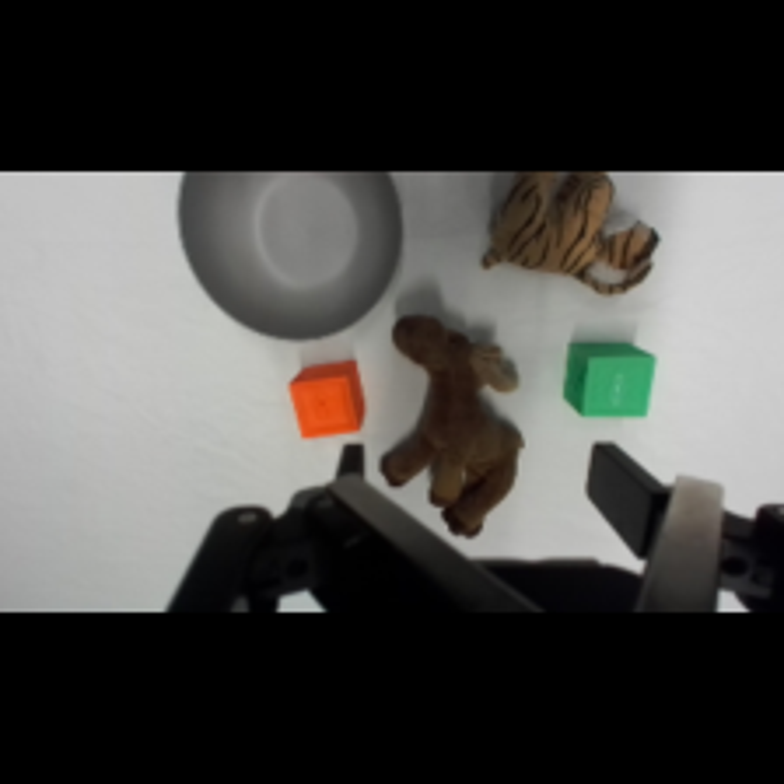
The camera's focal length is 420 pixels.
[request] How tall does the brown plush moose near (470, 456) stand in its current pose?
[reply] Approximately 7 centimeters
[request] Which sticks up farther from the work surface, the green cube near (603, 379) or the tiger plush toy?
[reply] The tiger plush toy
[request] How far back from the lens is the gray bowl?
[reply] Approximately 39 centimeters
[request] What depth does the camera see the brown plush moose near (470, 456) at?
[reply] Approximately 38 centimeters
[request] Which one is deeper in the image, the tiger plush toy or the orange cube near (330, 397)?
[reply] The orange cube
